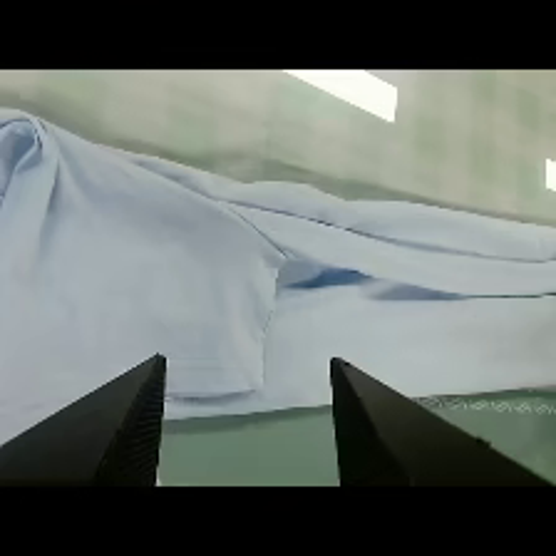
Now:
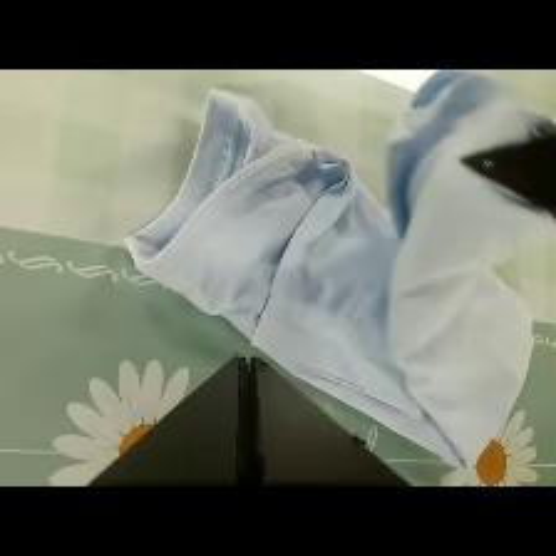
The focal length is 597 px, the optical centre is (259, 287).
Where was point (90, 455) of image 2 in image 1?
out of view
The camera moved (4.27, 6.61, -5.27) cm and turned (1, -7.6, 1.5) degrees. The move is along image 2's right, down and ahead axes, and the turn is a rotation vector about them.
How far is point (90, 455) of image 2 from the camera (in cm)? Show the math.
Match in image 1: out of view, so can't triangulate
Depth by eye ≈ 36.6 cm
